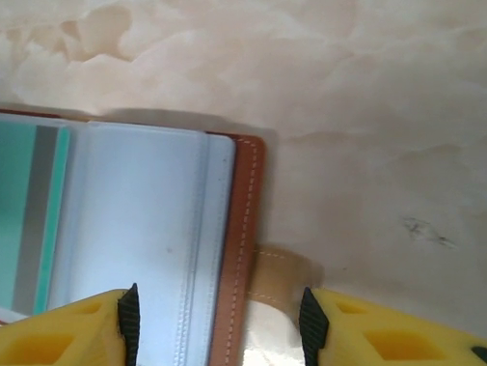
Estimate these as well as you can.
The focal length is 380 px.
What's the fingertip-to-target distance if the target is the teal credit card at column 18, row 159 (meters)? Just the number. 0.130
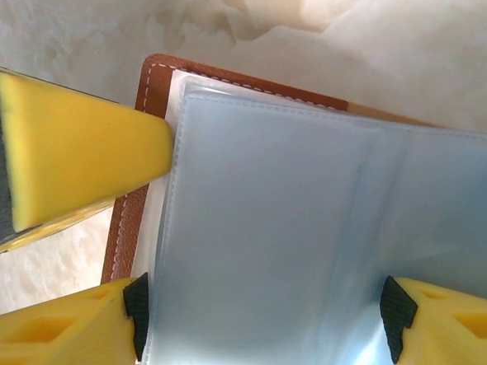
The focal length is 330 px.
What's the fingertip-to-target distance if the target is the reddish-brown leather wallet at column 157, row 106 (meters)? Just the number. 0.078
